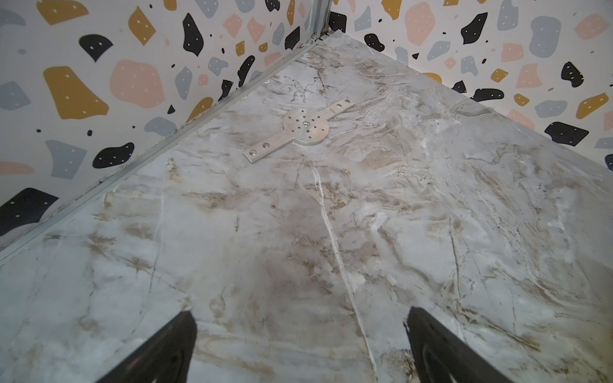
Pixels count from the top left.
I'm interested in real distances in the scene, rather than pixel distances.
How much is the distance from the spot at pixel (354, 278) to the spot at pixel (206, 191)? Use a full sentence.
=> The distance from the spot at pixel (354, 278) to the spot at pixel (206, 191) is 0.180m.
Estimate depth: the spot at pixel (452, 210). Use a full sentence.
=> The spot at pixel (452, 210) is at a depth of 0.276m.
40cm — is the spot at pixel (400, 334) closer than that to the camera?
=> yes
